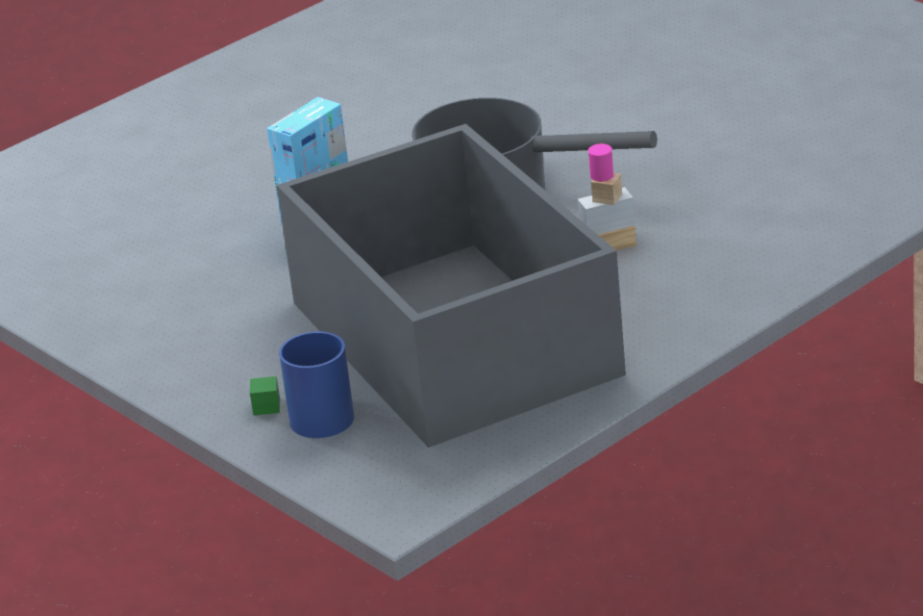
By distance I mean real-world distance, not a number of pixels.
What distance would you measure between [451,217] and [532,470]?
499mm

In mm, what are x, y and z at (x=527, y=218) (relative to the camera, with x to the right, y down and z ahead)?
(79, -107, 3265)

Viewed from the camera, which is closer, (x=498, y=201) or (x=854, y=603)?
(x=498, y=201)

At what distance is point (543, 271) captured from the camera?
10.039 ft

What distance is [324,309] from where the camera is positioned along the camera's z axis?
3.274 metres

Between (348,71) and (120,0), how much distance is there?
2620 millimetres

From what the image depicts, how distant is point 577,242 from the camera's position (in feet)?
10.330

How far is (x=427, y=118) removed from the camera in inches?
140.79

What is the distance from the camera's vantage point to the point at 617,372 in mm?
3166

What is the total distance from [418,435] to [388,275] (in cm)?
36.3

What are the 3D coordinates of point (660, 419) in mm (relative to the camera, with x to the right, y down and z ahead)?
(347, 194, 4728)

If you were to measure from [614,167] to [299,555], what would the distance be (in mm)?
1171

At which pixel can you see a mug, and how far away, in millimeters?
(316, 384), 3083 millimeters

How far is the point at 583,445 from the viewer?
10.063 ft

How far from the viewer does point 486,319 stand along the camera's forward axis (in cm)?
304.1

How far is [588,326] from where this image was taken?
10.220ft

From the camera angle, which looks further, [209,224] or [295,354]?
[209,224]

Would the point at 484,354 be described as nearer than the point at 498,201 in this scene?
Yes
